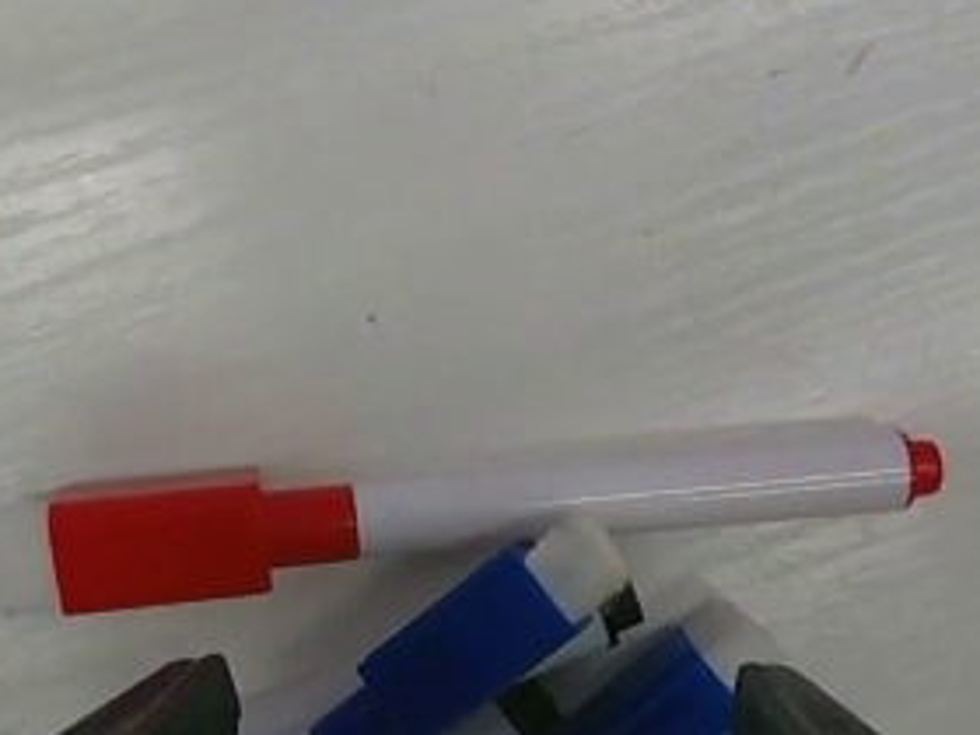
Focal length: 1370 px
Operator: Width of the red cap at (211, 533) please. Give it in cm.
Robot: 1.4 cm.
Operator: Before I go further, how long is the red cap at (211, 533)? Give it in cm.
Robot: 3.3 cm.
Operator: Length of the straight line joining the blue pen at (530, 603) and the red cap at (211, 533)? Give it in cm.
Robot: 3.6 cm.
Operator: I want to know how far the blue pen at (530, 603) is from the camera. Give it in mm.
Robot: 146 mm.
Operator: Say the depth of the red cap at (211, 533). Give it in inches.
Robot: 6.0 in.
